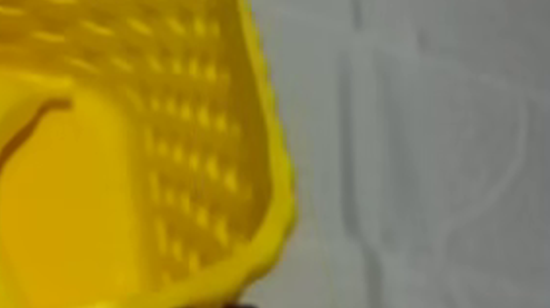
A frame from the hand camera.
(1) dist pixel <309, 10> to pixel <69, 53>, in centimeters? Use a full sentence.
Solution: Between pixel <309, 10> and pixel <69, 53>, the distance is 18.0 cm.
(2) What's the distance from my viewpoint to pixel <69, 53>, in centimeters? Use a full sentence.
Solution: Looking through the camera, pixel <69, 53> is about 36.4 cm away.
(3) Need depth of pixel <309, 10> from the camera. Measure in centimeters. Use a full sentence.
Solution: The depth of pixel <309, 10> is 48.8 cm.
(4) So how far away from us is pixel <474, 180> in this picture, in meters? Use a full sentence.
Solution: Looking through the camera, pixel <474, 180> is about 0.423 m away.
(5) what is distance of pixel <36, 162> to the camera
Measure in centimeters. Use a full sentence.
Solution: In camera coordinates, pixel <36, 162> has a depth of 33.1 cm.
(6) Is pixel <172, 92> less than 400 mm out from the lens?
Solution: yes
